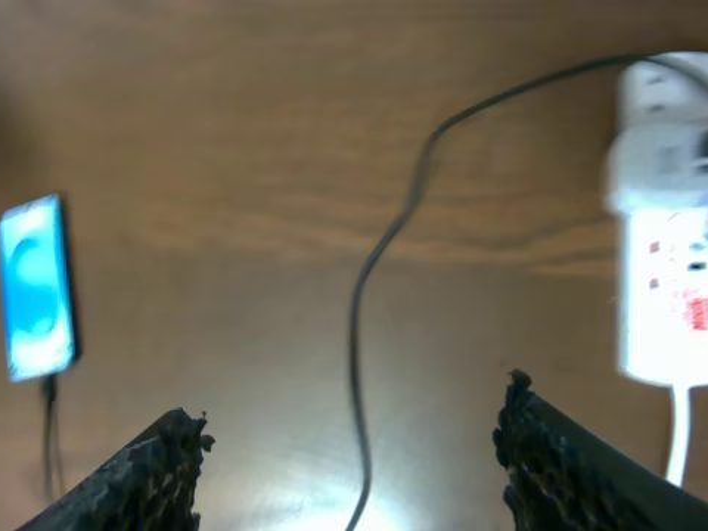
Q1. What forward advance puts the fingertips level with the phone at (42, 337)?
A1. about 29.0 centimeters

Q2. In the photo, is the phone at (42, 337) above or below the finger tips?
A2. above

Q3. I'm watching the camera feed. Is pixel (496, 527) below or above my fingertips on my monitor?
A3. below

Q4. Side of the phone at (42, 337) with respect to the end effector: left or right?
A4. left

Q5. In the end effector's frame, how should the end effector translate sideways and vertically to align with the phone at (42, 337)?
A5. left: 26.3 centimeters; down: 16.8 centimeters

